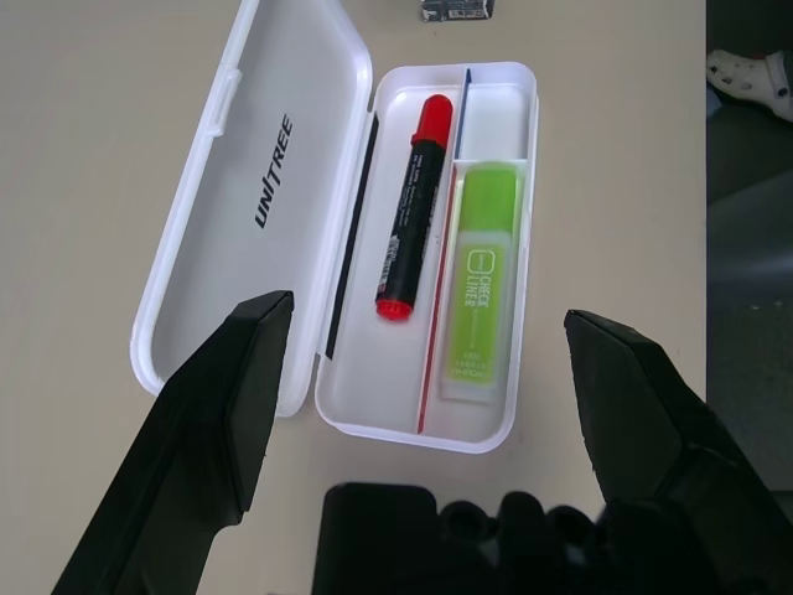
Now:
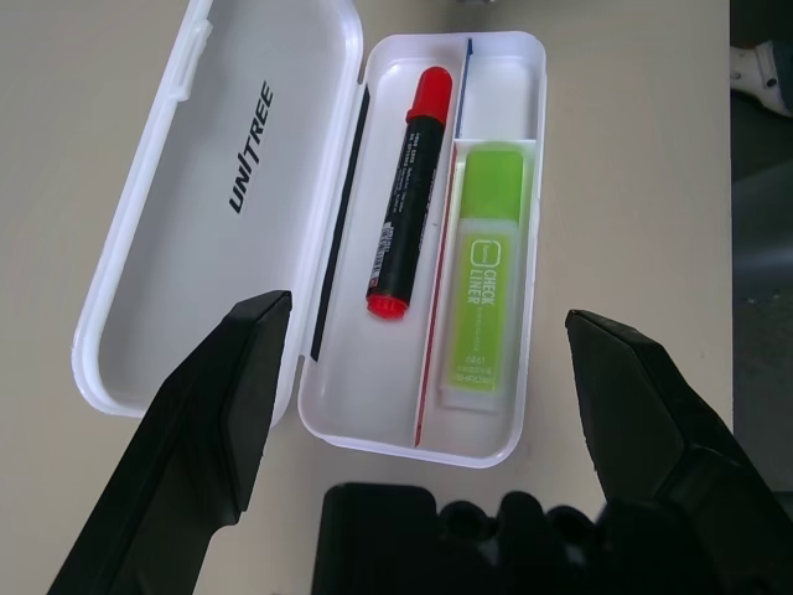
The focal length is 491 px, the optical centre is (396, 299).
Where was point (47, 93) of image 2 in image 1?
[93, 123]
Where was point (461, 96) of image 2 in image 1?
[460, 120]
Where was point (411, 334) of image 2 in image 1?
[416, 333]
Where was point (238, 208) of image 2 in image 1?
[262, 224]
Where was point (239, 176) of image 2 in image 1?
[263, 196]
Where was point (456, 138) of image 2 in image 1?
[456, 159]
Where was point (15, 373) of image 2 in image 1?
[66, 371]
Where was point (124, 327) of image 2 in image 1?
[170, 324]
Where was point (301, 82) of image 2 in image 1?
[317, 112]
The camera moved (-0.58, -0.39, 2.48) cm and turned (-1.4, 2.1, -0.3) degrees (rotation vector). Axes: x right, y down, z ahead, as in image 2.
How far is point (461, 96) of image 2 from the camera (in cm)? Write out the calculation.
Match in image 1: (460, 120)
Lens distortion: small
Corrected for the turn = (460, 120) rotated by (1.4, -2.1, 0.3) degrees = (443, 107)
Disparity in x = 443 - 461 = -18 px
Pixels from centre = 443 - 396 = 47 px
Depth = (focal length · move right - pixels from centre · move ahead) / disparity = (491 · (-0.58) - 47 · 2.48) / (-18) = (-284.78 - 116.56) / (-18) = -401.34 / (-18) = 22.3 cm
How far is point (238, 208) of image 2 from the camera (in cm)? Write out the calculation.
Match in image 1: (262, 224)
Lens distortion: small
Corrected for the turn = (262, 224) rotated by (1.4, -2.1, 0.3) degrees = (242, 210)
Disparity in x = 242 - 238 = 4 px, too small to triangulate
Depth by eye ≈ 17.7 cm
